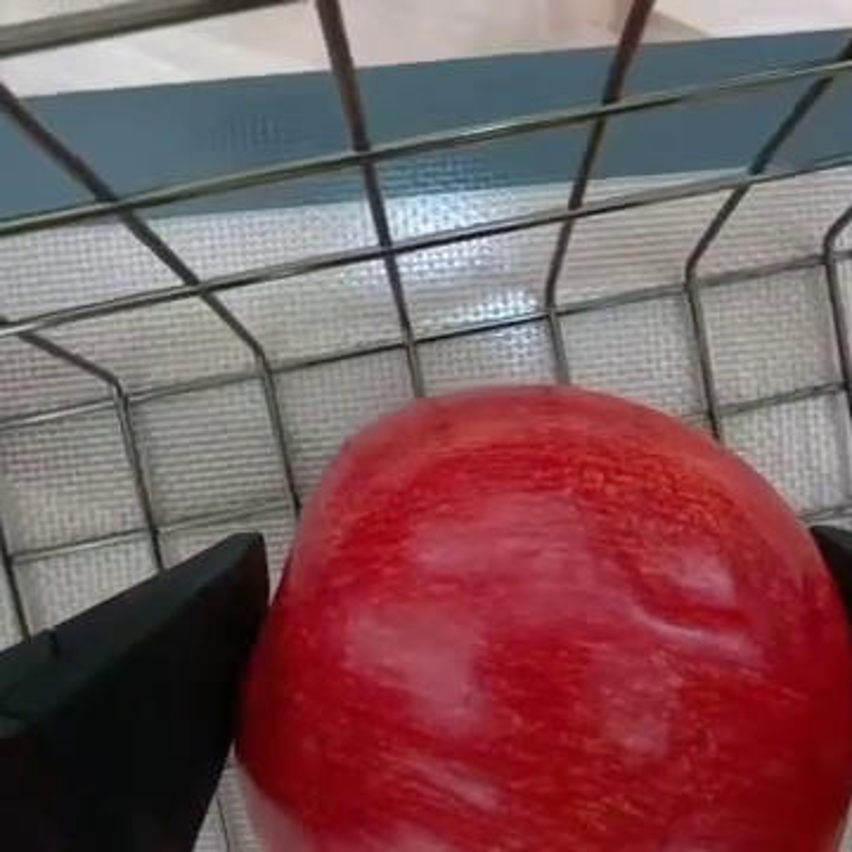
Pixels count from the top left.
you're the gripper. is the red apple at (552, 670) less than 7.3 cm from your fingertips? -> Yes
